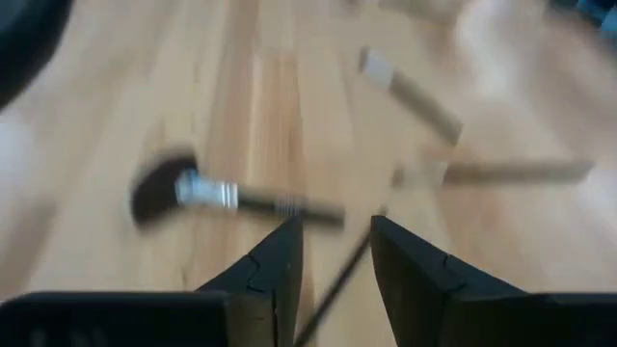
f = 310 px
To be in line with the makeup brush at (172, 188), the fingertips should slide 11.3 cm left.
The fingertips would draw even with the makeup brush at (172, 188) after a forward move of 11.7 cm.
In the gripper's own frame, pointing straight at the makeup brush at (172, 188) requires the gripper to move down.
